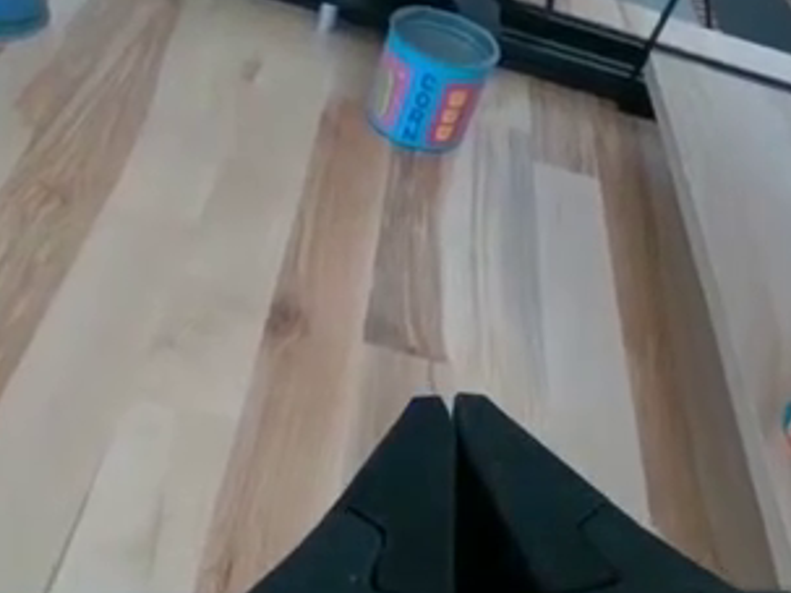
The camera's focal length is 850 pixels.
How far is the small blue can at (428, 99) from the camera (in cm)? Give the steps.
True size ≈ 8.3 cm
Endpoints: (417, 147), (450, 13)
Size in pixels = √((450 - 417)² + (147 - 13)²) = 138 px
Depth = focal length × true size / size in pixels = 850 × 8.3 / 138 = 51.1 cm
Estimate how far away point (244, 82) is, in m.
0.514
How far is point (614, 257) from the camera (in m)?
0.488
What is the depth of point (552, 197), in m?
0.514
